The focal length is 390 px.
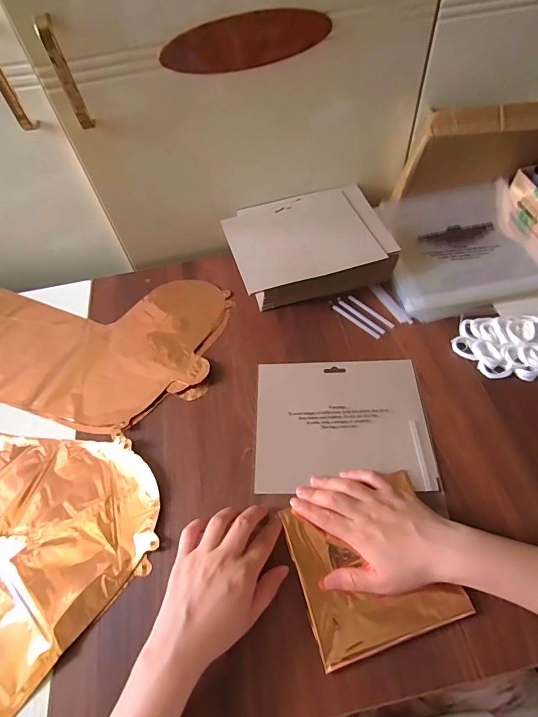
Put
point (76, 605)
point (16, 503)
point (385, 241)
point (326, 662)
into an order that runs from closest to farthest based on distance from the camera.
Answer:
point (326, 662) → point (76, 605) → point (16, 503) → point (385, 241)

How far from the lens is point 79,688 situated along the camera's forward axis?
0.33 m

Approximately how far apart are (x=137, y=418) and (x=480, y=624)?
0.40 m

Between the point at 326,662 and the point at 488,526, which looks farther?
the point at 488,526

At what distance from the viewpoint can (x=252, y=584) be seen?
329mm

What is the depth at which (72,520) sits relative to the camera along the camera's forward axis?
0.41 metres

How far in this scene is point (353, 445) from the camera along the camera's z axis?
1.414ft

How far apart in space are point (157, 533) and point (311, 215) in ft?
1.52

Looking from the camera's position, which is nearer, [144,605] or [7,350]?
[144,605]

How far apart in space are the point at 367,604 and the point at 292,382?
9.63 inches

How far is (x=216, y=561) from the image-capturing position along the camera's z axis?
0.33 metres

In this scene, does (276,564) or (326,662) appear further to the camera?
(276,564)

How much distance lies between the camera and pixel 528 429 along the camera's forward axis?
0.43 meters

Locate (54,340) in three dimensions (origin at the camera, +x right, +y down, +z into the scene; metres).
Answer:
(-0.306, -0.025, 0.563)

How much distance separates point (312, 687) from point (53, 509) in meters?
0.30

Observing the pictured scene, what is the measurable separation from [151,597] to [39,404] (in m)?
0.28

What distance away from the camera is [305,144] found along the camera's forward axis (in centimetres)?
83.7

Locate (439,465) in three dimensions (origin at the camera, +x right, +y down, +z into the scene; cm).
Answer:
(18.3, 11.5, 41.0)

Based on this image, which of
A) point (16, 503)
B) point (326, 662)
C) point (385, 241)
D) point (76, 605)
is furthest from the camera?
point (385, 241)

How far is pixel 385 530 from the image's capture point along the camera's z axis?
347 millimetres

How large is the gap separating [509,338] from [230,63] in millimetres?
456

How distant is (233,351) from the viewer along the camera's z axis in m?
0.52

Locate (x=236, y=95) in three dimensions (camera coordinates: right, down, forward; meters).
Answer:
(-0.066, -0.532, 0.801)
